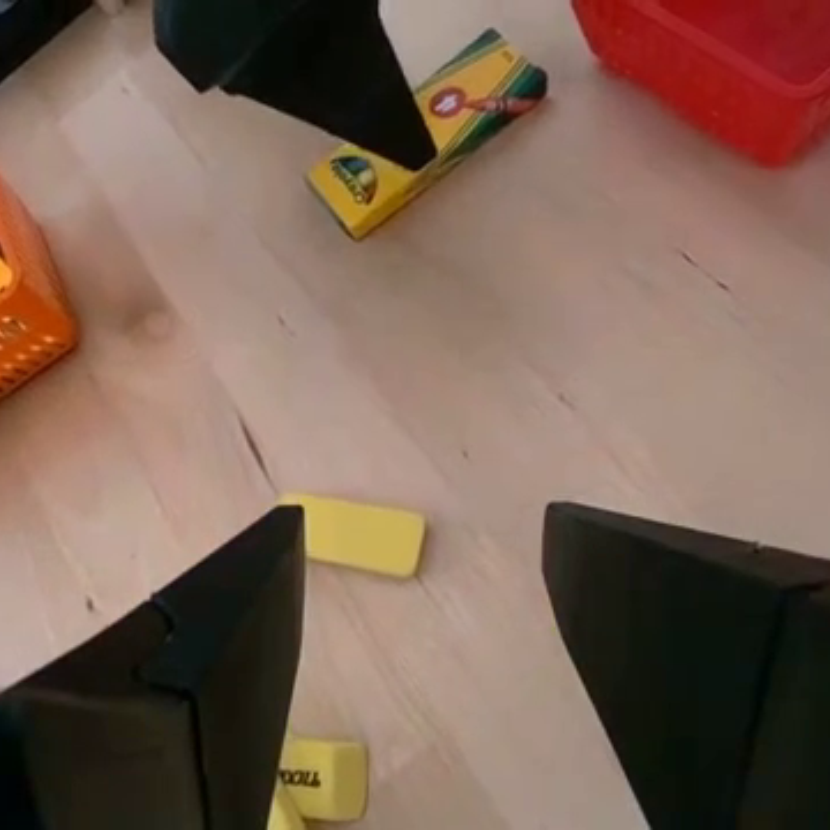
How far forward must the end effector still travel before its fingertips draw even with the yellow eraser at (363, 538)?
Around 0.128 metres to go.
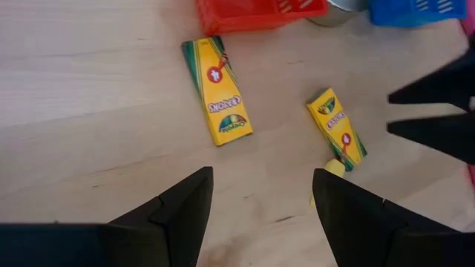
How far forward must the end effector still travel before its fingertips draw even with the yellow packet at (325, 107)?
Around 0.172 metres to go.
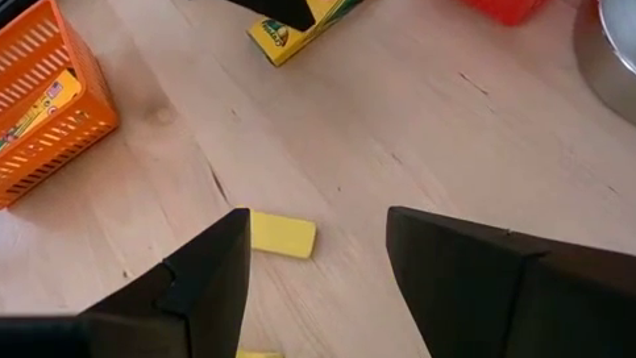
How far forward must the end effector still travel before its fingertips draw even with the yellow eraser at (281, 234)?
Around 0.126 metres to go.
